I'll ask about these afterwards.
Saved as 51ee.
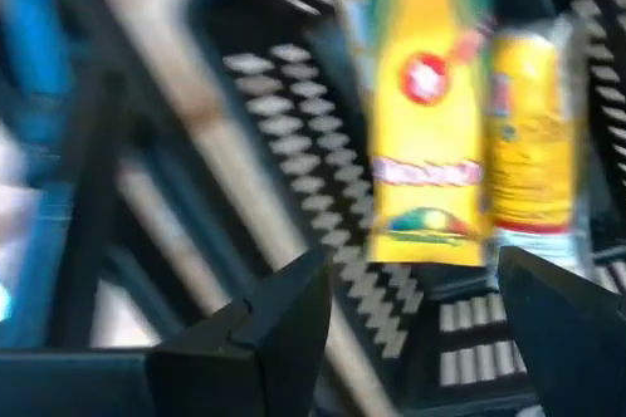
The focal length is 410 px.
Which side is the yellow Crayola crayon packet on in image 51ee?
Right.
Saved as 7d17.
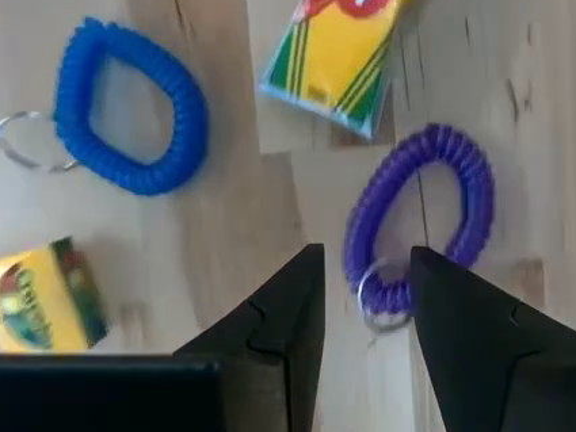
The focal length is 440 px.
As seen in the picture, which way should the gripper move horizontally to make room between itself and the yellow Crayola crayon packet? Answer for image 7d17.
Right.
